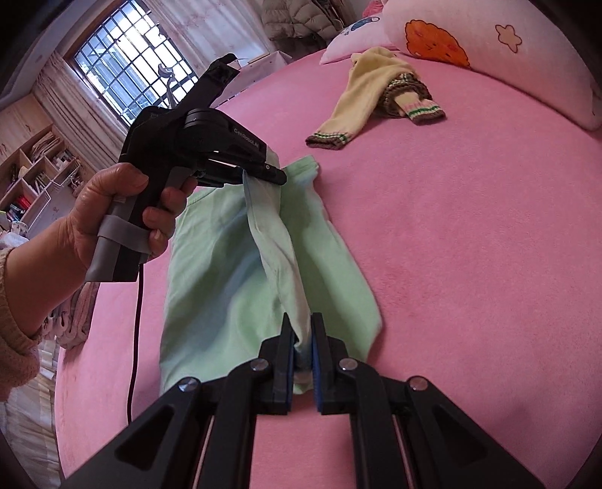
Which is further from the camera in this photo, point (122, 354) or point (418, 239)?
point (122, 354)

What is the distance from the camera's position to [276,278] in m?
0.141

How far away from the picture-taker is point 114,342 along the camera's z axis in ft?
0.904

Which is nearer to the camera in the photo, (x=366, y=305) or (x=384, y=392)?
(x=384, y=392)

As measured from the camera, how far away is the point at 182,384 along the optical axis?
64mm

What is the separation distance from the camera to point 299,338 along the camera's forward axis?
106 millimetres

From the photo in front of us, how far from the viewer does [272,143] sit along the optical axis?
39.0cm

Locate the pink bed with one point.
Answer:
(470, 245)

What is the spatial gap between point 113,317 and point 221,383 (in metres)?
0.421

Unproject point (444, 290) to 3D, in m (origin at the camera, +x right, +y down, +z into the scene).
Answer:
(0.105, 0.025, 0.145)

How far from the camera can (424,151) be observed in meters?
0.233

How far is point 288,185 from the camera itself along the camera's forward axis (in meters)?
0.267

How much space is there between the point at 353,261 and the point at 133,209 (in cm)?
17.7

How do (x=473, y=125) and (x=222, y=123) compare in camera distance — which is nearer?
(x=222, y=123)

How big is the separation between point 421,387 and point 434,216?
0.166m

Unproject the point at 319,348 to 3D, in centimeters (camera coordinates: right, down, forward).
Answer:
(0.7, 4.0, 9.4)

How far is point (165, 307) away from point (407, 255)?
25.8 centimetres

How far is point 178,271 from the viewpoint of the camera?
0.249 metres
